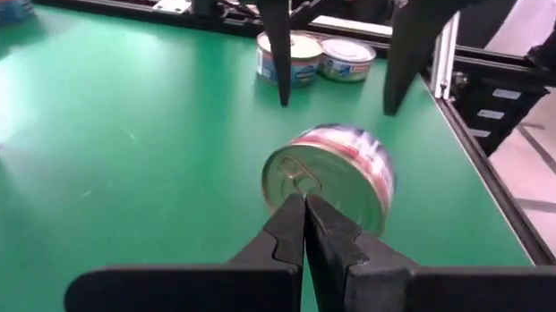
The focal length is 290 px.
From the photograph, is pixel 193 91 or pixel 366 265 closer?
pixel 366 265

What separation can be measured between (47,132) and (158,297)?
1.011ft

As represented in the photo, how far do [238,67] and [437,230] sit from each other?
0.314 meters

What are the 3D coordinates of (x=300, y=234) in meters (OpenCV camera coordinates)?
(0.006, 0.020, 0.072)

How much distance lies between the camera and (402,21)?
15.8 centimetres

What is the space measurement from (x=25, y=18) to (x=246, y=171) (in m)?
0.441

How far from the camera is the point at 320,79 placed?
1.359 ft

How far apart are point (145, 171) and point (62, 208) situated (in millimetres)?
63

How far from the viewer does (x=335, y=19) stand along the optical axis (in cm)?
56.4

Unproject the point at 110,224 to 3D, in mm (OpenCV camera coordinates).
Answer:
(-120, 49, 207)

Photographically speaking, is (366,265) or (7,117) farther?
(7,117)

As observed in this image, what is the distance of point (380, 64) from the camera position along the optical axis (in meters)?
0.478

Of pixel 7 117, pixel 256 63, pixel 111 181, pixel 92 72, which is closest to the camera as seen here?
pixel 111 181

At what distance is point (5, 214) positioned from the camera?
0.203 metres

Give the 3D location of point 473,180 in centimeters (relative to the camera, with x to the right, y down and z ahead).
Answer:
(20.1, 2.5, 29.4)

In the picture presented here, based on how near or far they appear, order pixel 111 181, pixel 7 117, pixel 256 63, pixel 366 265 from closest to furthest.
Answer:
pixel 366 265 → pixel 111 181 → pixel 7 117 → pixel 256 63

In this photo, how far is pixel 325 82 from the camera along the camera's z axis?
40.7 cm

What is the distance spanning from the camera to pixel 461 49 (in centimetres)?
50.8

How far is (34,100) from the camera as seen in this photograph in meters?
0.298

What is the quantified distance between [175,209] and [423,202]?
0.704ft

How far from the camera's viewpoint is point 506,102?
51.3 centimetres

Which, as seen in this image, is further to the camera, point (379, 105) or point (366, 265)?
point (379, 105)

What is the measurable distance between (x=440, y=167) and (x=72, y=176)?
13.59 inches
